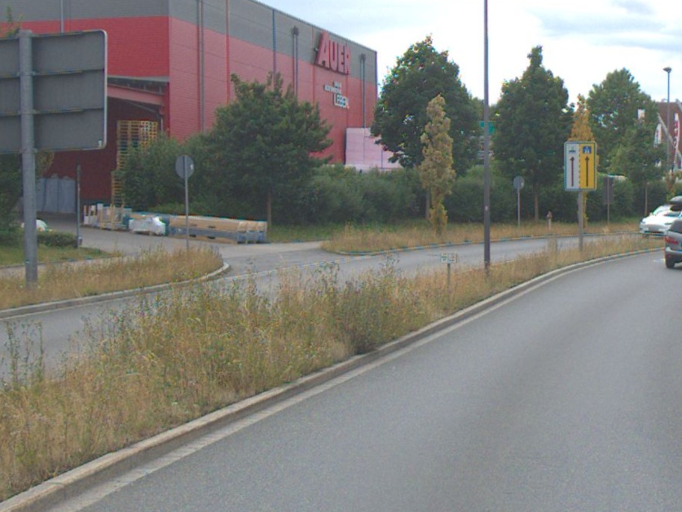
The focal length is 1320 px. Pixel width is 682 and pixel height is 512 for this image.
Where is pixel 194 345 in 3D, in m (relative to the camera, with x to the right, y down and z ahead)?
(-1.46, 0.85, 13.29)

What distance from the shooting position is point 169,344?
1167 centimetres

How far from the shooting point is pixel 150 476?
8780 mm

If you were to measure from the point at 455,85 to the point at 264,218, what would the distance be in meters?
14.8

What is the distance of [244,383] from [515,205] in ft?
209

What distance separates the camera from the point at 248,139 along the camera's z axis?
55332mm

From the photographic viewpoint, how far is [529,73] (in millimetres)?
76793

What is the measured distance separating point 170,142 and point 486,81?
93.4ft

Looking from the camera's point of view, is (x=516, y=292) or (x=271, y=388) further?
(x=516, y=292)

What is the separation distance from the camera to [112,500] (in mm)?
7943

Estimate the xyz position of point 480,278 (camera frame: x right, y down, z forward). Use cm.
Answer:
(339, 52, 3188)

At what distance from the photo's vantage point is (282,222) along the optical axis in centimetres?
5858

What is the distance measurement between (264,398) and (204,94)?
5464 cm

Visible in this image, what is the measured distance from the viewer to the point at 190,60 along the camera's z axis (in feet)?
211

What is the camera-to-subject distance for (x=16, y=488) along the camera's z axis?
8.05 metres

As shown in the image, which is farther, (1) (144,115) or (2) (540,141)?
(2) (540,141)

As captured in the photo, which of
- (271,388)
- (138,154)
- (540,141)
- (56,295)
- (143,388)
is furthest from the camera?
(540,141)

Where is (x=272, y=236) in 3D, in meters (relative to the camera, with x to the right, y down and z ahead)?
(-2.81, -0.80, 54.73)

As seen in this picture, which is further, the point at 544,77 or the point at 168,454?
the point at 544,77

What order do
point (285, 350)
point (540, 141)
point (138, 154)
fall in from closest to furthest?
point (285, 350), point (138, 154), point (540, 141)

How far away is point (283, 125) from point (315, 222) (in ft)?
26.7

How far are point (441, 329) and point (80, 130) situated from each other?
1079cm

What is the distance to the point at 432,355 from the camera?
16692mm
